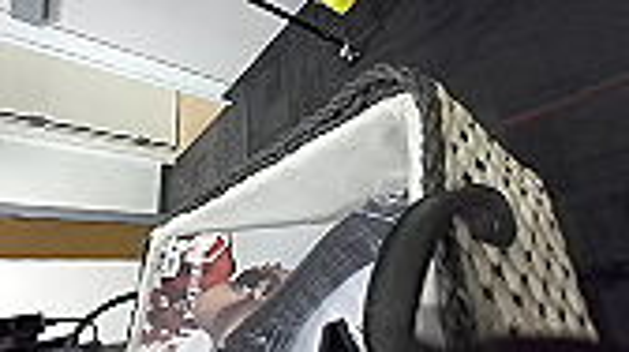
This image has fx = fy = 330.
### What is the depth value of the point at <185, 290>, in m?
0.349 metres

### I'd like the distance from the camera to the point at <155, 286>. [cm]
34.8 centimetres

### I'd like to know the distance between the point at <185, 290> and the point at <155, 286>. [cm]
3.2 centimetres

